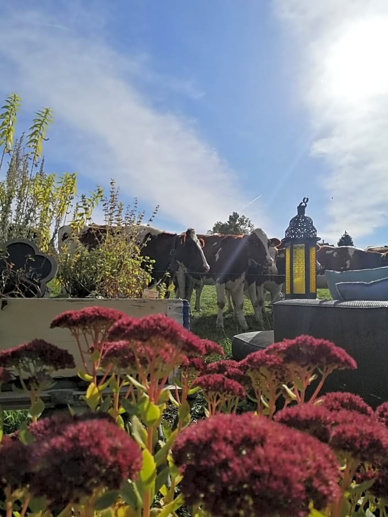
How long is the black metal lantern please?
0.31 m.
Is it the lantern yellow glass panel seen at (298,269) or the pink flower cluster seen at (312,352) that's closer to the camera?
The pink flower cluster.
which is larger the pink flower cluster seen at (312,352) or the lantern yellow glass panel seen at (298,269)
The lantern yellow glass panel.
